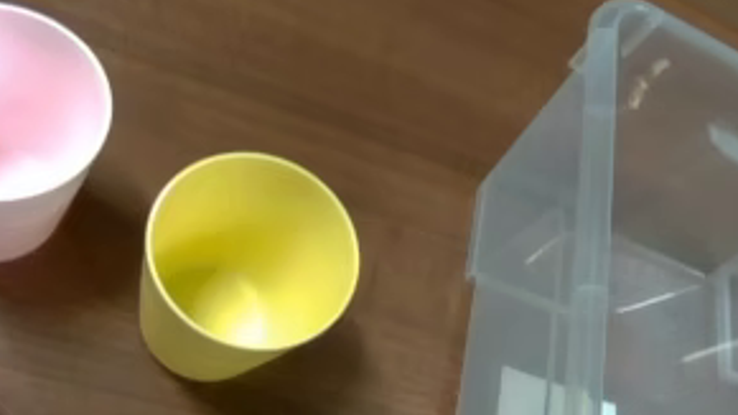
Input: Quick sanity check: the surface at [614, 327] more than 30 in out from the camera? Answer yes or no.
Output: No
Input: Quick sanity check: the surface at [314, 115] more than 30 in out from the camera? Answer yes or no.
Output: No
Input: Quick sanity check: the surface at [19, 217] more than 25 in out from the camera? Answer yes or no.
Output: No
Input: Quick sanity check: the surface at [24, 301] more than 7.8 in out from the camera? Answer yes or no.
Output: Yes
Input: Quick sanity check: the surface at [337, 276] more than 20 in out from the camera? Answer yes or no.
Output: No
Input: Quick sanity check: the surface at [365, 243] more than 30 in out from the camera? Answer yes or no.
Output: No
